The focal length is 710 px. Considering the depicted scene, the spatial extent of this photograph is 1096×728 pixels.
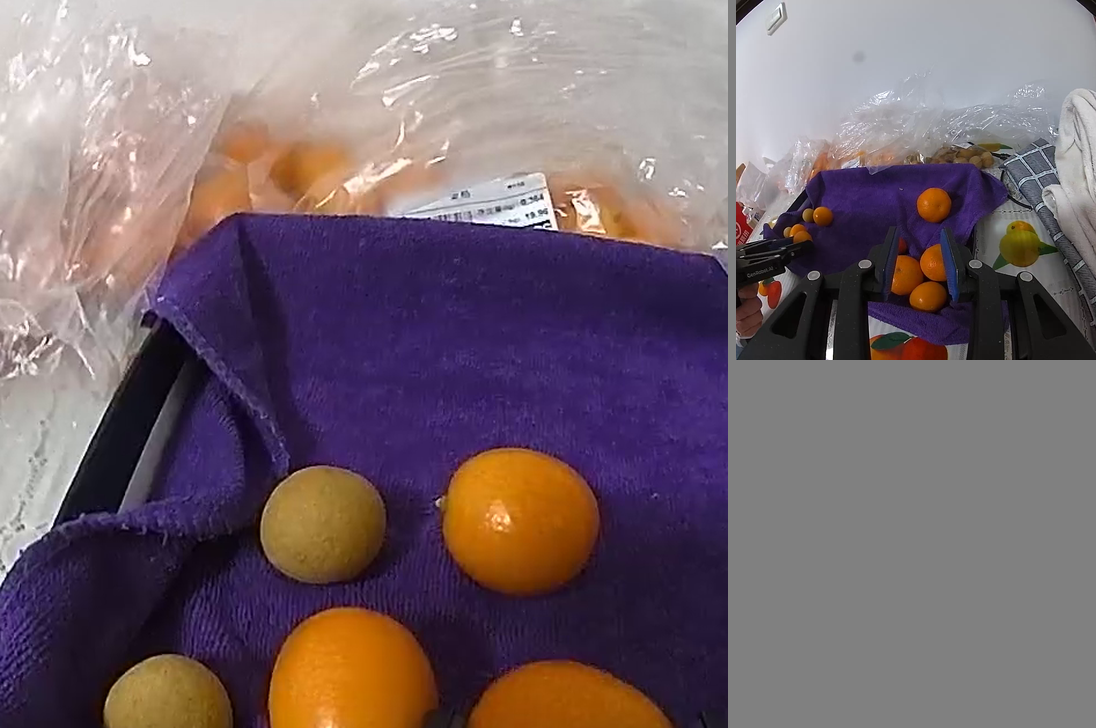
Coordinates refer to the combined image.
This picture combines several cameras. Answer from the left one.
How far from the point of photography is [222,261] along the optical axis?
0.21m

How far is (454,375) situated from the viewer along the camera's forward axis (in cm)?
21.6

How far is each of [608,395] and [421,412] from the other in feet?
0.19

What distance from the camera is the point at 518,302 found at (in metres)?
0.22

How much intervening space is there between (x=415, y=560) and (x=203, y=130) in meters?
0.16

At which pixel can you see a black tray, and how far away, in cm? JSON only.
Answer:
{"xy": [124, 430], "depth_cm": 16.6}

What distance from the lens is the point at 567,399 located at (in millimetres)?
207

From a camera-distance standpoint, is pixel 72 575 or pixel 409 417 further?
pixel 409 417

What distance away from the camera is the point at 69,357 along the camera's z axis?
0.23 meters

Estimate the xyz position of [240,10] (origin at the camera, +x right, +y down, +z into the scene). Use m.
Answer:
(-0.065, -0.158, 0.289)

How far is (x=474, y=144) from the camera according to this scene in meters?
0.25

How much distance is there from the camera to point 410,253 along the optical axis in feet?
0.74

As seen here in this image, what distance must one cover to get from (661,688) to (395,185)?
181mm

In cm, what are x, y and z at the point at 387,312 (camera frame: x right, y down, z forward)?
(0.7, -1.6, 22.7)

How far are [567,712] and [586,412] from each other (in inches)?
4.69

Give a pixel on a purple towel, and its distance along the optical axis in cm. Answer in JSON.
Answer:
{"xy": [705, 395], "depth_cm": 21.1}

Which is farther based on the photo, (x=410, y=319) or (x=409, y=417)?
(x=410, y=319)

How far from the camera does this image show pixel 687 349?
21.9 cm

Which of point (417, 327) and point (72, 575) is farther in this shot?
point (417, 327)
